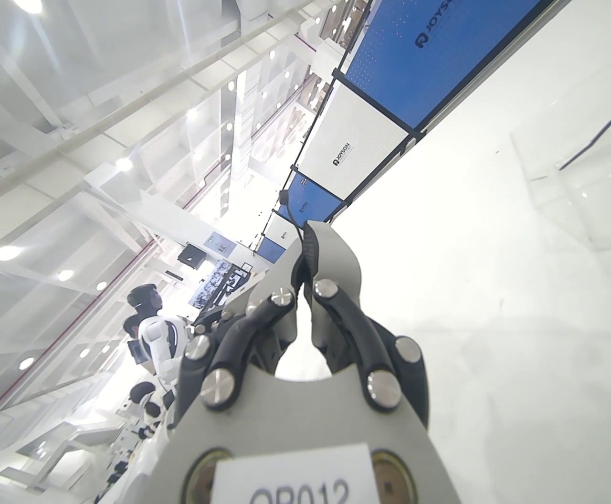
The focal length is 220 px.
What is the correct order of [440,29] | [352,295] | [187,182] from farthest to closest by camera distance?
[187,182], [440,29], [352,295]

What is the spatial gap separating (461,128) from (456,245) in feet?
0.786

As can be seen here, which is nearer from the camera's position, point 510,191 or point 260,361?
point 260,361

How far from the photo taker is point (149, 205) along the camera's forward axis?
3652mm

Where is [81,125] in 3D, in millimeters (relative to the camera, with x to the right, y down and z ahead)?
(-3363, -1573, 2988)

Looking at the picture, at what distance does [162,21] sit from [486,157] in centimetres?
488.3

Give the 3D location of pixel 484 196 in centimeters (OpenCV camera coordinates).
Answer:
(16.7, -4.1, 21.5)

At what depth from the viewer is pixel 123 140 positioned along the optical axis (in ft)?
10.257

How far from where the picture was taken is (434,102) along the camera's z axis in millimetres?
1726

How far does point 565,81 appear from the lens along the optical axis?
0.202 metres

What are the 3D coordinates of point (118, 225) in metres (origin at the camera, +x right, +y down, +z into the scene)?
(-3.786, -0.204, 4.001)

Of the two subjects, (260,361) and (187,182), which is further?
(187,182)

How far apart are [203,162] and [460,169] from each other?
5597mm

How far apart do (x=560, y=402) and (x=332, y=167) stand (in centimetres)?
263.8

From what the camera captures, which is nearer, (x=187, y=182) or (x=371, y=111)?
(x=371, y=111)

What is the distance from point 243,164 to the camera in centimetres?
548.5

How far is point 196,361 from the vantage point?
0.070m

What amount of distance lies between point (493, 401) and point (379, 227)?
0.987 ft

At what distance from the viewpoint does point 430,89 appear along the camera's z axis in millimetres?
1623

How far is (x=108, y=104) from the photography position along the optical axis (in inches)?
122.74

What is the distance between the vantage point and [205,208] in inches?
203.65

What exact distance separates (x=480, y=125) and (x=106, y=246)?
5.964 metres

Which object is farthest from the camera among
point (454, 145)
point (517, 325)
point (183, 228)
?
point (183, 228)
